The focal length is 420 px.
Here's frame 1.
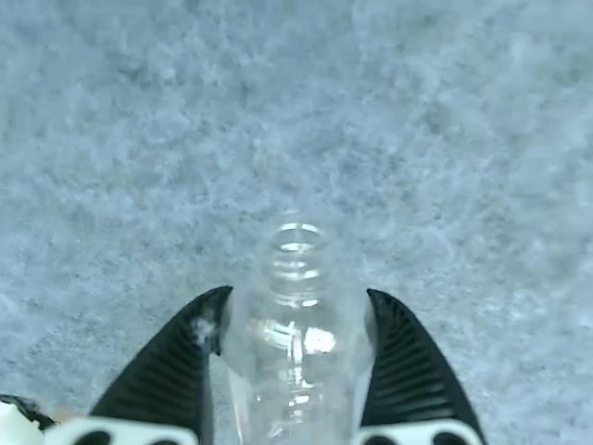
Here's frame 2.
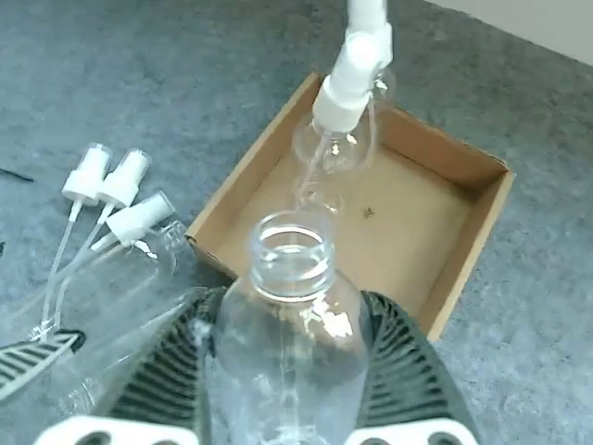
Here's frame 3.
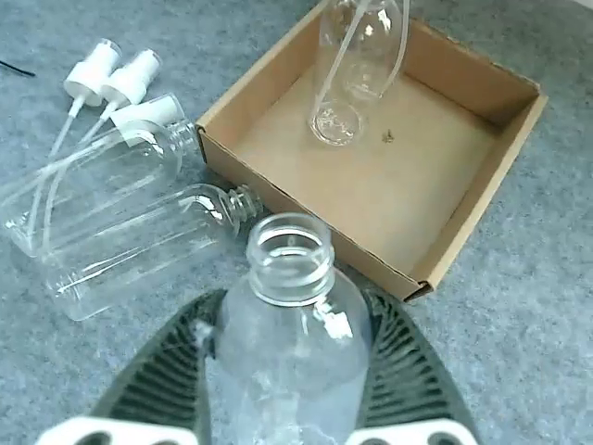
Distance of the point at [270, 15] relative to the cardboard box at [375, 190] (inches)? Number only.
6.4
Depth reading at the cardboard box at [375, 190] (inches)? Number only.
10.4
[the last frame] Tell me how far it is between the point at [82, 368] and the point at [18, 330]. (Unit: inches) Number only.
1.6
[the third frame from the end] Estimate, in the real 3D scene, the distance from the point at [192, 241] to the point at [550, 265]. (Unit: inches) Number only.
4.3
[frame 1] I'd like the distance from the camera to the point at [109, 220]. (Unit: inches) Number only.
5.5
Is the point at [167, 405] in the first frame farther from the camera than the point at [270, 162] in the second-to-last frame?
no
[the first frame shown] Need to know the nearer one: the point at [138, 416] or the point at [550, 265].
point at [138, 416]
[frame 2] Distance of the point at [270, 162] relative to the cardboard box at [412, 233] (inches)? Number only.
4.4
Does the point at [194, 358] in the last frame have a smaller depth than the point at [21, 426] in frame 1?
yes
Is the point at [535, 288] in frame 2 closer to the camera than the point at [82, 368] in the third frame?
no
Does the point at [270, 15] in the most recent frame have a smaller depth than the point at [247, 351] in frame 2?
no
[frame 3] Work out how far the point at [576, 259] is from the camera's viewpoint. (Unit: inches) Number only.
10.2
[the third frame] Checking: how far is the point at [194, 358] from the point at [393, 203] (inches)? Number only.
7.4
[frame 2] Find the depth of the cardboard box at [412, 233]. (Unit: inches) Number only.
11.6
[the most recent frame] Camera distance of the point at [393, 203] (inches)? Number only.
10.3
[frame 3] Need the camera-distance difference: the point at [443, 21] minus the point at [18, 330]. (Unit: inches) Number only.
4.6
